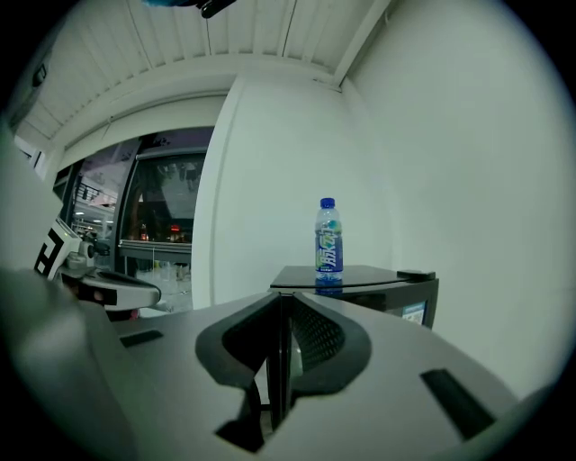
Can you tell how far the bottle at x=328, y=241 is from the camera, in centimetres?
Looks like 32 centimetres.

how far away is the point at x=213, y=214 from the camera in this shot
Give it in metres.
The camera is 0.61 metres from the point at x=213, y=214.

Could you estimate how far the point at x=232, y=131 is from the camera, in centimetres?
Roughly 71 centimetres from the viewpoint.

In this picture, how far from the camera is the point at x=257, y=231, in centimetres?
It's 64 centimetres away.

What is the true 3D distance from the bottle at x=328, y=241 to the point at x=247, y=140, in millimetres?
It's about 753 millimetres.

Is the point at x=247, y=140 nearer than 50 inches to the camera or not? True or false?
True

